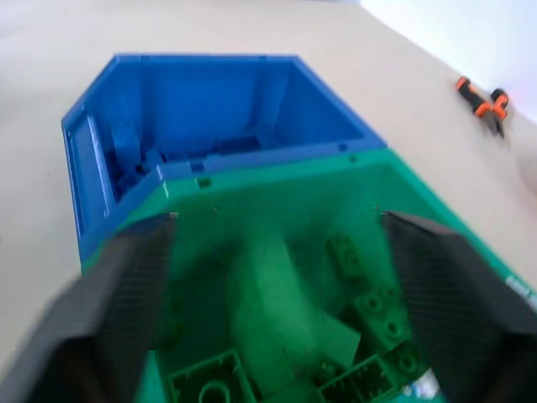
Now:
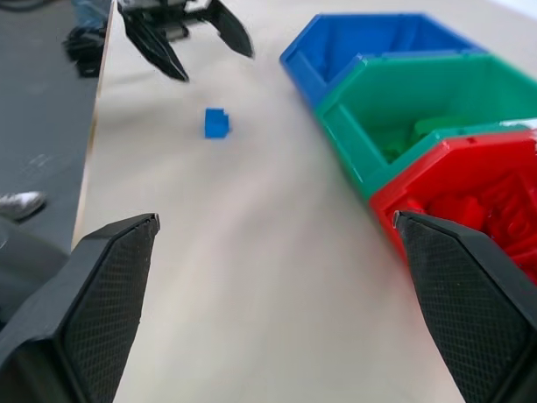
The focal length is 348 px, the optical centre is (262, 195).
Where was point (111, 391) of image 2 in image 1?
on the gripper
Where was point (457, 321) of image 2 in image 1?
on the gripper
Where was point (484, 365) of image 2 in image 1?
on the gripper
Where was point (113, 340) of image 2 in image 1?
on the gripper
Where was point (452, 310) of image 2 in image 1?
on the gripper
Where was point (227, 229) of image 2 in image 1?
out of view
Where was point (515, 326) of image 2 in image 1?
on the gripper
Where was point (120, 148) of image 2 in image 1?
out of view
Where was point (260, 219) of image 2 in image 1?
out of view
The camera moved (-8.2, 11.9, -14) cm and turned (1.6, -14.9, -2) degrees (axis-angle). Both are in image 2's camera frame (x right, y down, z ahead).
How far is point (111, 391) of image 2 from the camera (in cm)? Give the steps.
Same point in image 1: it moves with the camera, so can't triangulate
Depth by eye ≈ 7.0 cm
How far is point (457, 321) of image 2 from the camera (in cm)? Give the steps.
Same point in image 1: it moves with the camera, so can't triangulate
Depth by eye ≈ 7.2 cm
